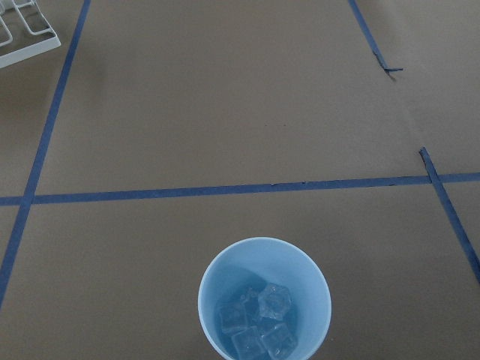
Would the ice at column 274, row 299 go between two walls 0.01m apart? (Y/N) N
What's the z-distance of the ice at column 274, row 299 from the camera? about 0.264m
